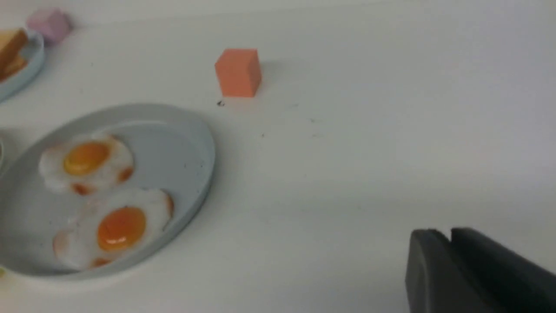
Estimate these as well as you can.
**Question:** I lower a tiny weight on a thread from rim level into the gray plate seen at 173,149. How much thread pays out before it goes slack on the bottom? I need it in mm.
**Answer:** 15

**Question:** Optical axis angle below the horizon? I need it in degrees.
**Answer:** 43

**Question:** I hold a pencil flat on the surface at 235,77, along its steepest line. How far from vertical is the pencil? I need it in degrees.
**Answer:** 1

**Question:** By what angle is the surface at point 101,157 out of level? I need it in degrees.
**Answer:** 11

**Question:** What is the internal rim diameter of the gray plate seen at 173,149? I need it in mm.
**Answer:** 183

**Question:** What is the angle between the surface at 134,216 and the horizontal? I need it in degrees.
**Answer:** 10

